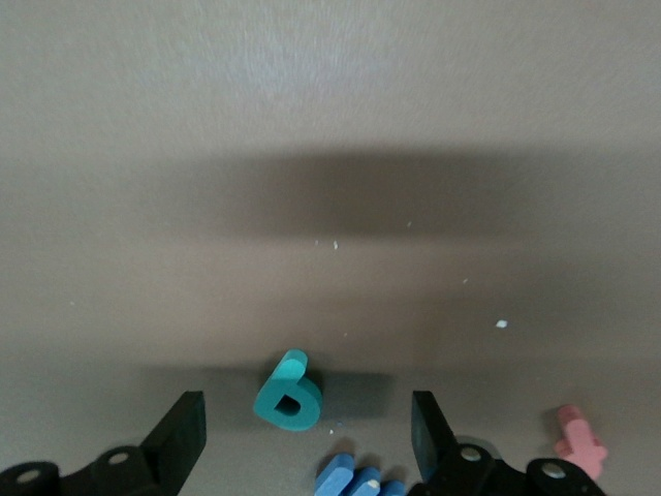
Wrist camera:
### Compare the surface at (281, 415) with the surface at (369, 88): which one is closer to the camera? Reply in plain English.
The nearer one is the surface at (369, 88).

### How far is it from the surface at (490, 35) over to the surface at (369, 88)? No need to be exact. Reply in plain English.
approx 4 centimetres

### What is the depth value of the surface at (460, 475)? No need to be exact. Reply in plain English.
That's 10 centimetres.

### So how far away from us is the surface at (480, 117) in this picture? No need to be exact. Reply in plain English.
Roughly 13 centimetres.

